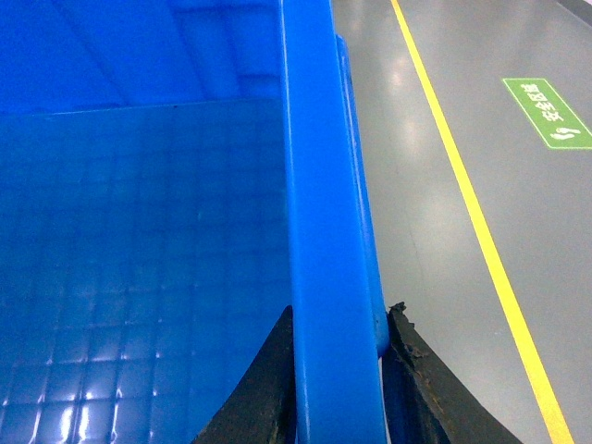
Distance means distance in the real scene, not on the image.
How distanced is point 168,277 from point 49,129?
156 millimetres

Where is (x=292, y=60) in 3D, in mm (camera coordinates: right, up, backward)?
(-3, 42, -92)

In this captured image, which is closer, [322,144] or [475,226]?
[322,144]

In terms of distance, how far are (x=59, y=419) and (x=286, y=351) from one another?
21.4 cm

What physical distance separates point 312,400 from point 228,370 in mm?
164

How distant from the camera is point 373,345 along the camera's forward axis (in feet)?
0.240

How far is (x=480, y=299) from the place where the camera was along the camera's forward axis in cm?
122.7

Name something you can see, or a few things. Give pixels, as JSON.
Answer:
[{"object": "green floor sign", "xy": [548, 113]}]

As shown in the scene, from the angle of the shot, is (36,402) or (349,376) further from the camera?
(36,402)

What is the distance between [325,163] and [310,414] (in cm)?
5.1

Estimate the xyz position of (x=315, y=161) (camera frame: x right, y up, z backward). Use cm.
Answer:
(0.3, 1.5, -8.3)

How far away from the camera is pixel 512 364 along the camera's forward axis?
3.671ft

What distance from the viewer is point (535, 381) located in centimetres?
109.7

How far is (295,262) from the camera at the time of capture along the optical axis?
7.6 cm

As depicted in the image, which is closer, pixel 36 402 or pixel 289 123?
pixel 289 123

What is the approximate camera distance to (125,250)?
248 mm

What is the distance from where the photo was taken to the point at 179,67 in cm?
26.5

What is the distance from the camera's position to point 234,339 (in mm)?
224
